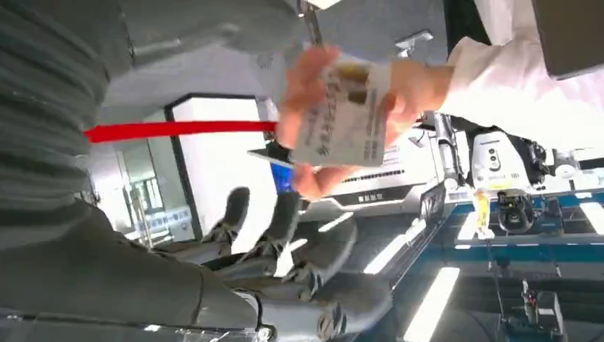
How far into the scene is the point at column 508, row 158, counting from the camera?
[1] 1.7 feet
[2] 5.1 feet
[3] 2.9 feet
[4] 1.0 feet
2
Can you tell me whether the point at column 204, row 224 or the point at column 483, row 161 is closer to the camera?
[1] the point at column 204, row 224
[2] the point at column 483, row 161
2
The point at column 204, row 224 from the point at column 566, row 25, distance?
[1] 10.4 feet
[2] 4.9 feet
[3] 2.3 feet
1
For this image, determine the depth of the point at column 566, row 25.
[1] 0.9 feet
[2] 0.3 feet
[3] 1.5 feet
[4] 0.6 feet
4
